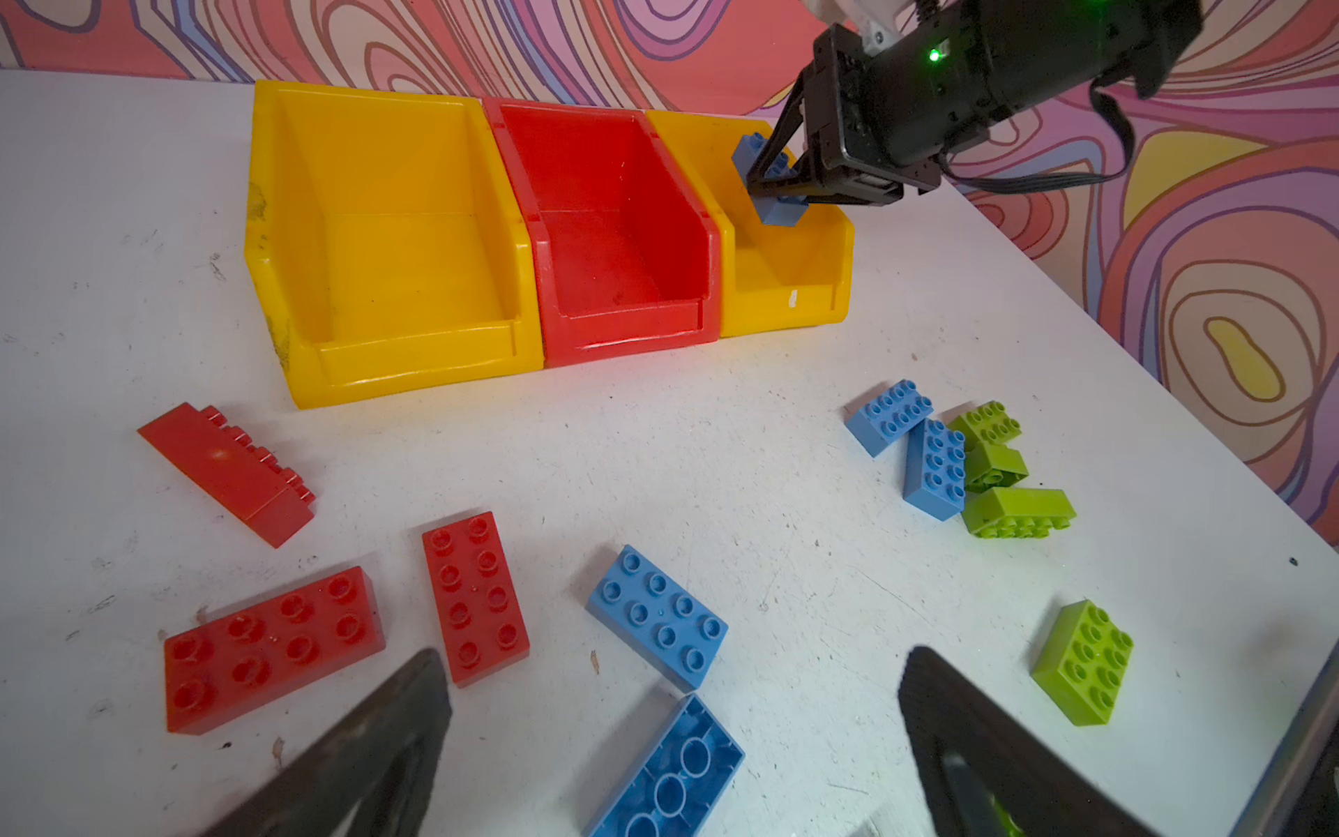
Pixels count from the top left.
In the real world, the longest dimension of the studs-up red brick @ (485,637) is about 6.5 centimeters.
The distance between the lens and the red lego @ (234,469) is 19.9 centimeters.
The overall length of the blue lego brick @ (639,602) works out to 6.2 centimeters.
